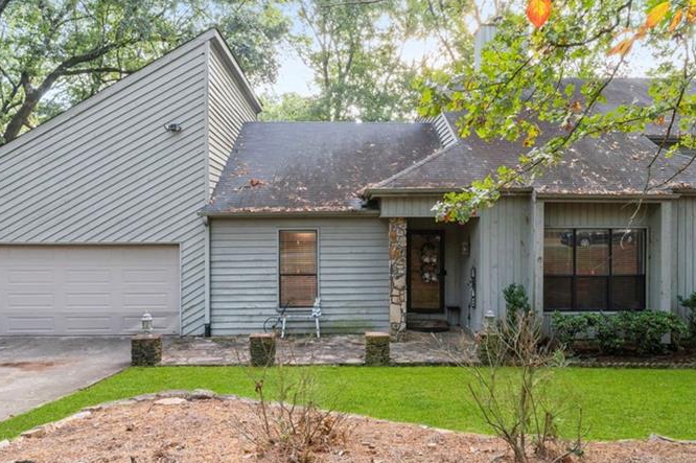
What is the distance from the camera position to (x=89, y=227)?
9882 millimetres

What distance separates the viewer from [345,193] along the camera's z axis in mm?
9998

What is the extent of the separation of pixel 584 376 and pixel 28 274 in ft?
34.4

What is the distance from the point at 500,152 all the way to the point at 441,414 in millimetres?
6047

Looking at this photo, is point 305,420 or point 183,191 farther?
point 183,191

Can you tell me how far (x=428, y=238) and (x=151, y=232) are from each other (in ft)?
19.2

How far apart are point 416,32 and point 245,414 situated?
18.8 metres

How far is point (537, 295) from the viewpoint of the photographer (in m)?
8.01

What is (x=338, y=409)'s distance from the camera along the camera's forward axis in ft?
16.2

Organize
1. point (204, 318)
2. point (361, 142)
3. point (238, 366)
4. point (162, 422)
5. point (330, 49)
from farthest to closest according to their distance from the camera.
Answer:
point (330, 49), point (361, 142), point (204, 318), point (238, 366), point (162, 422)

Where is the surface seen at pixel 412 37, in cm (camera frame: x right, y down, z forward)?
(276, -819, 1988)

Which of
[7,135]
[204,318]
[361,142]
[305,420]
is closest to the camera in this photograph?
[305,420]

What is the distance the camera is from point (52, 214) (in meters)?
9.93

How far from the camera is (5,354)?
829cm

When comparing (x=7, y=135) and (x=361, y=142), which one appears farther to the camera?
(x=7, y=135)

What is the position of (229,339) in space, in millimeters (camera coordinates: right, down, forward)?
(-2323, 2138, 9435)

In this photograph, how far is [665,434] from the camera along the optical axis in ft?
13.4

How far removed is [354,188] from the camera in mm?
10169

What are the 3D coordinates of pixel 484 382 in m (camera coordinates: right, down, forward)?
(0.92, 1.01, 3.11)

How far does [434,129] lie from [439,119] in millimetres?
506

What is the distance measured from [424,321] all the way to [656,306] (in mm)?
4371

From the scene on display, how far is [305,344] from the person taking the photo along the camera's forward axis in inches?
340

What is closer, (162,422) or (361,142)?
(162,422)
